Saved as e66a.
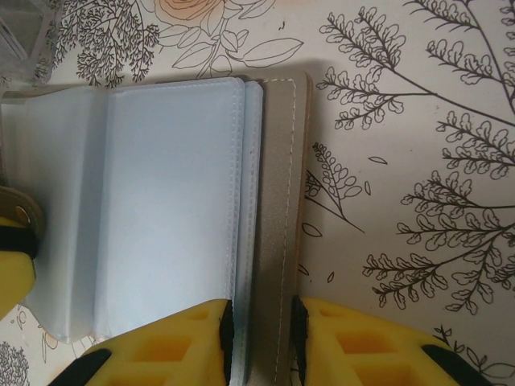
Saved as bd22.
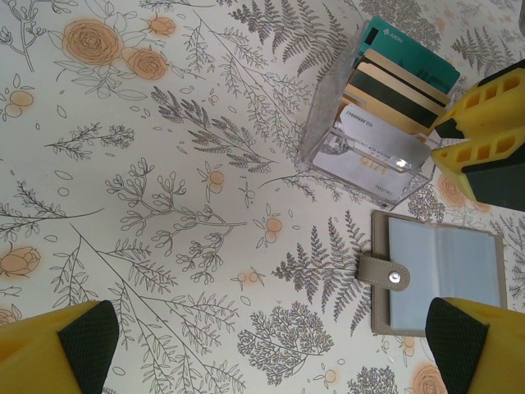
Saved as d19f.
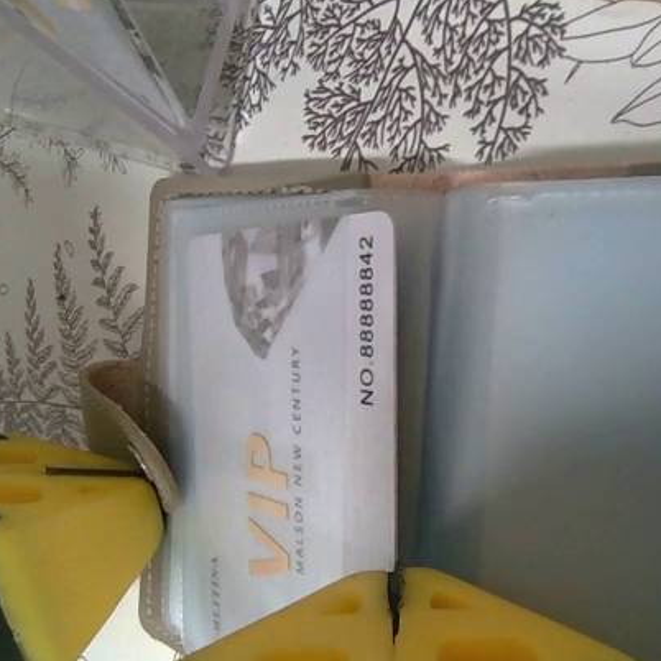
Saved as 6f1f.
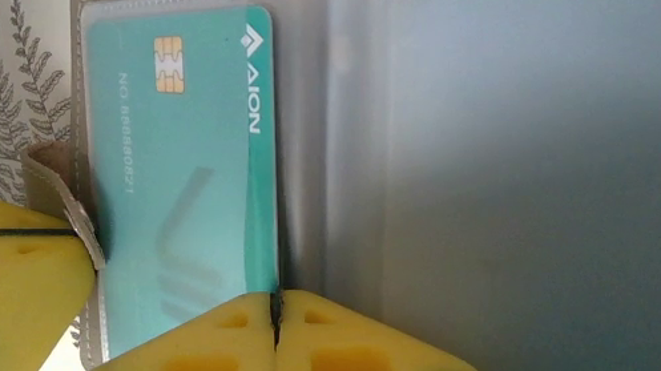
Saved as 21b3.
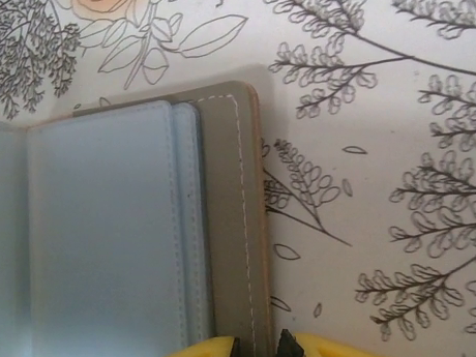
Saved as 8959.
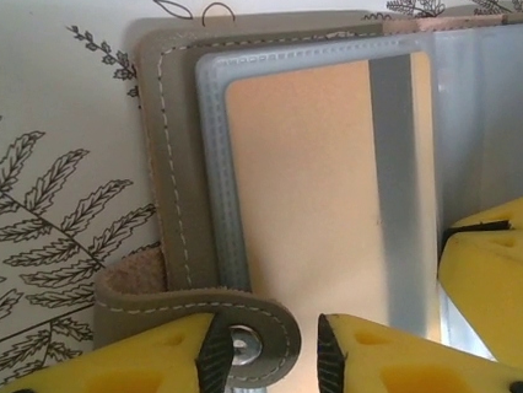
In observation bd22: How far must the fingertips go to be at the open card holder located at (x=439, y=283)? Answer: 9.9 inches
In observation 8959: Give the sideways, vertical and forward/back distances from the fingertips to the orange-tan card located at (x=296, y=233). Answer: 0.2 inches to the right, 0.6 inches up, 0.5 inches forward
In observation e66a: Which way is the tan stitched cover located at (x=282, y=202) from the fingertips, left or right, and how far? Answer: 0.2 inches to the right
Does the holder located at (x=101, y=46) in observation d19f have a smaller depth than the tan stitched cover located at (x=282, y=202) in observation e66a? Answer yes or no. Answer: No
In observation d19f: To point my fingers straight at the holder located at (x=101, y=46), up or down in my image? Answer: Up
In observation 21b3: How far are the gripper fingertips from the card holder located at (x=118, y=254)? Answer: 1.7 inches
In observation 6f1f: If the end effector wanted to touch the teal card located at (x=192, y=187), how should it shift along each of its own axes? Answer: 0.6 inches to the left, 0.6 inches up, 0.7 inches forward
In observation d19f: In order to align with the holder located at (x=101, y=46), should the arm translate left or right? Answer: Left
